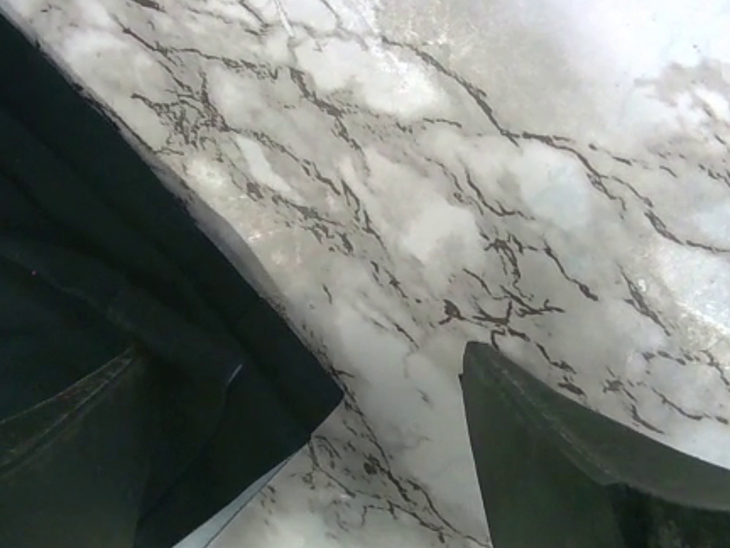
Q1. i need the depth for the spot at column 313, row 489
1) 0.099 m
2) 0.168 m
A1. 2) 0.168 m

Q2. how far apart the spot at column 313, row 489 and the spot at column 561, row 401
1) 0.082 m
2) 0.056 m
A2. 1) 0.082 m

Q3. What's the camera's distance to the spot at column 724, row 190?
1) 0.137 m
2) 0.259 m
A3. 1) 0.137 m

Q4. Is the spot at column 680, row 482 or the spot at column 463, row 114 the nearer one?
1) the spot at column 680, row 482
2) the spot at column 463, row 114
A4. 1) the spot at column 680, row 482

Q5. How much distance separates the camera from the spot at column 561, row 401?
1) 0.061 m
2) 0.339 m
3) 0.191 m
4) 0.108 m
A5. 4) 0.108 m

